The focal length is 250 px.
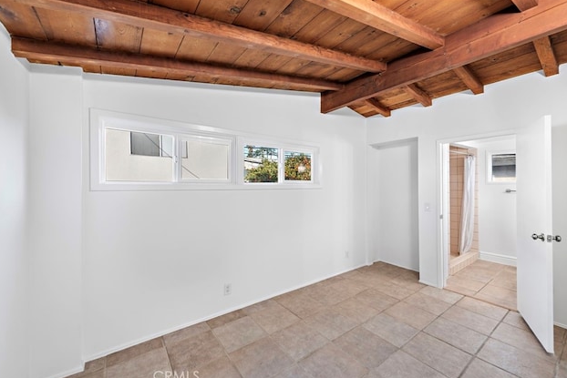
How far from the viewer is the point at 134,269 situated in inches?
85.5

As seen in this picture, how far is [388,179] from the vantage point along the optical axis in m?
4.35

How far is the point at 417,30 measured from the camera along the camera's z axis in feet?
5.88

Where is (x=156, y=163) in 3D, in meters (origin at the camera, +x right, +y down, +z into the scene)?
(-1.22, -0.25, 2.37)

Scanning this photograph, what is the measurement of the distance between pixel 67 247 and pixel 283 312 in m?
2.05

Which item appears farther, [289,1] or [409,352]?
[409,352]

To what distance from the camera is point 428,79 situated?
9.24ft

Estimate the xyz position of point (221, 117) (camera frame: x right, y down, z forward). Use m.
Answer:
(-0.66, -0.76, 2.64)

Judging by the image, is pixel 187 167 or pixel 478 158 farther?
pixel 478 158

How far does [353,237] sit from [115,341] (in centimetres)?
325

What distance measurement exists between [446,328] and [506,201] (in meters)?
3.06

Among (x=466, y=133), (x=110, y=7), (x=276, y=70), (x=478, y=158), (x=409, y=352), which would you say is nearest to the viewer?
(x=110, y=7)

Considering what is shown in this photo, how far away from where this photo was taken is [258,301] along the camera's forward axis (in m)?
2.93

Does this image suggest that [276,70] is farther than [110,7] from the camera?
Yes

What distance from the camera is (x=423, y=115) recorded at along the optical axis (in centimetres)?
345

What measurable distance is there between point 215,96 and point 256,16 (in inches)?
44.0

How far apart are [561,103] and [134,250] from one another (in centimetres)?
425

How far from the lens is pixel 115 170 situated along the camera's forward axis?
218 cm

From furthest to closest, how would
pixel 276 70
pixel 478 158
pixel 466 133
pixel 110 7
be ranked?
1. pixel 478 158
2. pixel 466 133
3. pixel 276 70
4. pixel 110 7

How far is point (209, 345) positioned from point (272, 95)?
8.86ft

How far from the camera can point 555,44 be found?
208cm

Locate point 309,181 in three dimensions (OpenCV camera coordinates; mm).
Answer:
(377, -106, 3573)

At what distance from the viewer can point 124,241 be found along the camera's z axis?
213 cm
